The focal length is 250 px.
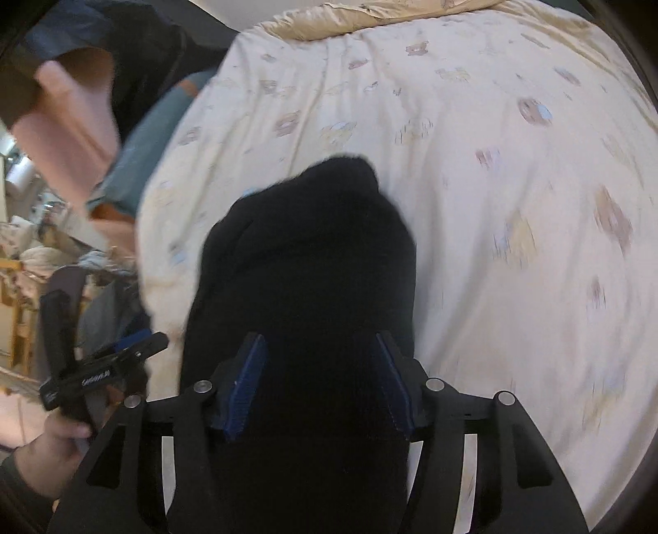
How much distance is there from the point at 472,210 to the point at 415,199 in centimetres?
6.0

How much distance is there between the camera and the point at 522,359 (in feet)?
0.45

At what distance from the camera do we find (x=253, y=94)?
19.96 inches

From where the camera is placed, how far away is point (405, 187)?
0.806 ft

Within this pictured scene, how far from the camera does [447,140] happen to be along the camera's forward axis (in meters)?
0.24

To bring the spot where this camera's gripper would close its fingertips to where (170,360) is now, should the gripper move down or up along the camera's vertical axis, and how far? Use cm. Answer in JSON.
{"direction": "down", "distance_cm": 10.3}

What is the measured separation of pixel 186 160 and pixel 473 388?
581 millimetres

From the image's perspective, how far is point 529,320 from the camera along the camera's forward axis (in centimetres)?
14.5

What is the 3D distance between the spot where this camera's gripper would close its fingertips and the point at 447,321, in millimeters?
116

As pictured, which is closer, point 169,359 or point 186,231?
point 169,359

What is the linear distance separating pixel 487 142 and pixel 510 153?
0.03m

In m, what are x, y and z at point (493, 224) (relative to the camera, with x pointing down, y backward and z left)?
(-0.042, -0.185, -0.158)

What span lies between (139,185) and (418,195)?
1.746 ft

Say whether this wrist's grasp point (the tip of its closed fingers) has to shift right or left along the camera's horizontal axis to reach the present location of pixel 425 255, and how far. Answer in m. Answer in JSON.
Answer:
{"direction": "right", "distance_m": 0.095}

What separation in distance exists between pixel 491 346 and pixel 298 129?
40.6 cm

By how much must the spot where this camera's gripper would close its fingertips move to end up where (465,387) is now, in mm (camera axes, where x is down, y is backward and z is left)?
(54, -28, -113)

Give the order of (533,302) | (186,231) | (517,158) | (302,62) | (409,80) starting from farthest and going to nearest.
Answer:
(302,62)
(186,231)
(409,80)
(517,158)
(533,302)

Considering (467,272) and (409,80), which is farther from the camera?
(409,80)

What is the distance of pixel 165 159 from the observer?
17.48 inches

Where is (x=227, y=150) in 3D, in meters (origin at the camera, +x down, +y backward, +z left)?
(-0.248, -0.451, 0.188)

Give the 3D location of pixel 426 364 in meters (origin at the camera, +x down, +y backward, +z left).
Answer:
(0.076, -0.180, -0.086)

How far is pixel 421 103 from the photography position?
273 millimetres

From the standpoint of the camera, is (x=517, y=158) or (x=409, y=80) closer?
(x=517, y=158)

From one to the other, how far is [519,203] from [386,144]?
17.4 cm

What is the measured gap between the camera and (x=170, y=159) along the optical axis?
438 millimetres

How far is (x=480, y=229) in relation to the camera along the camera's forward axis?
191mm

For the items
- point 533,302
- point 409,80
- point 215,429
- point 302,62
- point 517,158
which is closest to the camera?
point 215,429
